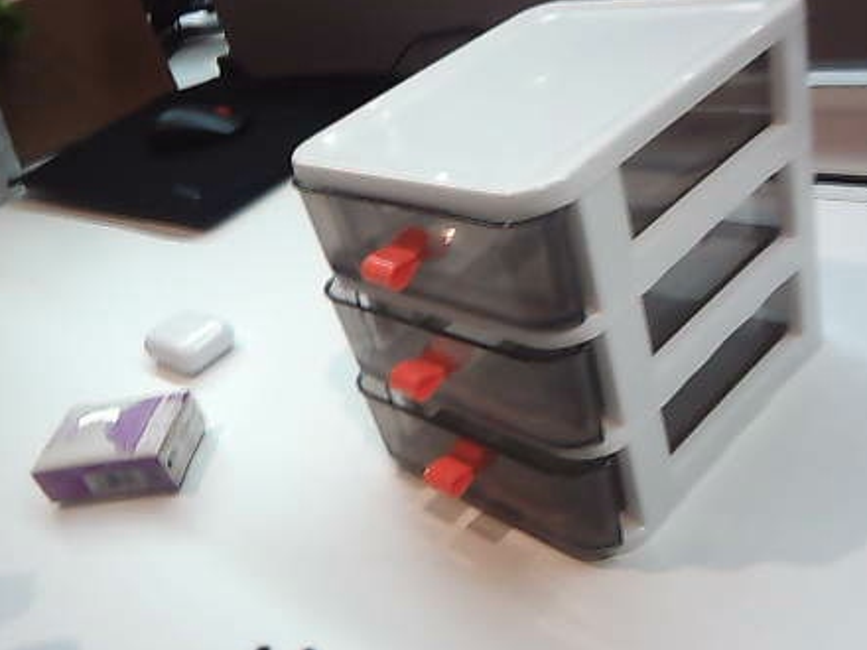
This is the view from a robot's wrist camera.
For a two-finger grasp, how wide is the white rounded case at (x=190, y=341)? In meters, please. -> About 0.048 meters.
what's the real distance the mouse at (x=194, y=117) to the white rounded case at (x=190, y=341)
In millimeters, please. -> About 383 millimeters.
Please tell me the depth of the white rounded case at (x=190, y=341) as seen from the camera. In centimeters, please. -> About 54.4 centimeters.
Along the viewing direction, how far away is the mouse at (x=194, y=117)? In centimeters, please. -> About 85.7 centimeters.
